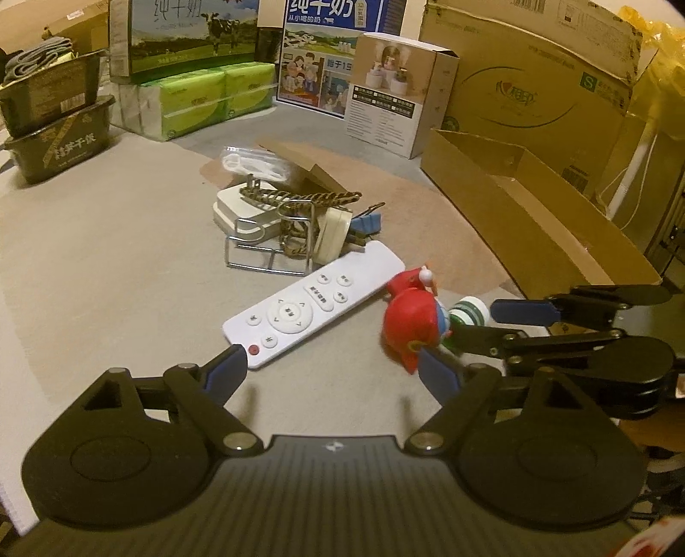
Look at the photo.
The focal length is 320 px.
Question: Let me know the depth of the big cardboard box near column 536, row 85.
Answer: 387mm.

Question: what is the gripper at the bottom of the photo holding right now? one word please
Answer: nothing

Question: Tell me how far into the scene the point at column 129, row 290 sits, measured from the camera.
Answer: 217mm.

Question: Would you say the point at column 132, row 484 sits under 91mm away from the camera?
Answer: Yes.

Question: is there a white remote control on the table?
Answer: yes, a white remote is lying on the table.

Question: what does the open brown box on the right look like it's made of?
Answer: it looks like it's made of cardboard.

